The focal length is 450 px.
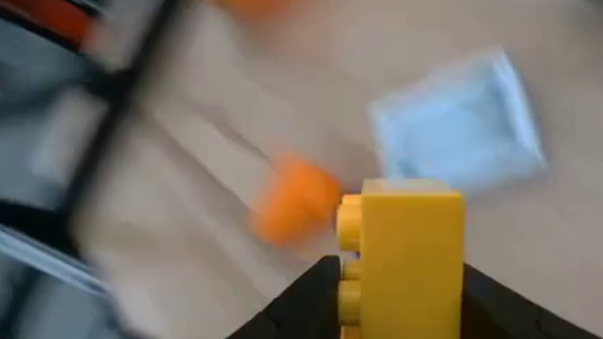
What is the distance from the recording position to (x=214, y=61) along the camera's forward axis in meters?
0.463

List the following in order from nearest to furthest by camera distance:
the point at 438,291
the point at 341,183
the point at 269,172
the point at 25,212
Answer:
1. the point at 438,291
2. the point at 341,183
3. the point at 269,172
4. the point at 25,212

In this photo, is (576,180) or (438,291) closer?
(438,291)

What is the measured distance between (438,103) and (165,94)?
33.6 cm

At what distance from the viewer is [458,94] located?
263mm

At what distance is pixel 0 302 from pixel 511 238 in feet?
2.104

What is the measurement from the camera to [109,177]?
540 millimetres

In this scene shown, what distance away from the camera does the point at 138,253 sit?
1.516ft

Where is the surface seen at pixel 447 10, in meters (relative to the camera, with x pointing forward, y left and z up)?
(0.303, -0.100, 0.109)

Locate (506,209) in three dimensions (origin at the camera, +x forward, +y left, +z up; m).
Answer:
(0.242, -0.116, -0.022)

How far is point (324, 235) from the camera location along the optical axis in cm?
31.9

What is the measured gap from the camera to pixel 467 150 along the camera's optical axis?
25.0cm

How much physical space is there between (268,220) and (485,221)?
0.148m

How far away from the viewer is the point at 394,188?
91 mm

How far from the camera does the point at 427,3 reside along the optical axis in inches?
12.39

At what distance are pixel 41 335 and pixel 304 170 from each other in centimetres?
44.5

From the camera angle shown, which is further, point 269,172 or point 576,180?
point 269,172

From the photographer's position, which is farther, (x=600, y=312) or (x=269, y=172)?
(x=269, y=172)

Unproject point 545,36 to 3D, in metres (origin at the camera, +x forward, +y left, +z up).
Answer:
(0.254, -0.145, 0.079)

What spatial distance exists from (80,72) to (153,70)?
7.6 centimetres

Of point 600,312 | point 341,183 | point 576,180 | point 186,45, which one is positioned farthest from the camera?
point 186,45

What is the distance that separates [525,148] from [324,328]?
0.654ft

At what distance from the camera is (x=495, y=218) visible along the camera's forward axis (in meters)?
0.244
